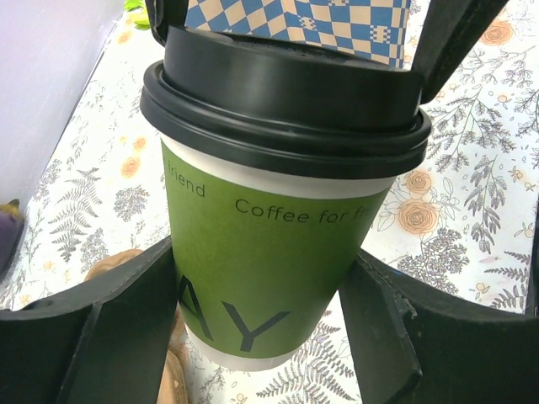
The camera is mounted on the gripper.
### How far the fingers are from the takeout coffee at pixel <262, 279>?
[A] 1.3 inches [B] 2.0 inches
B

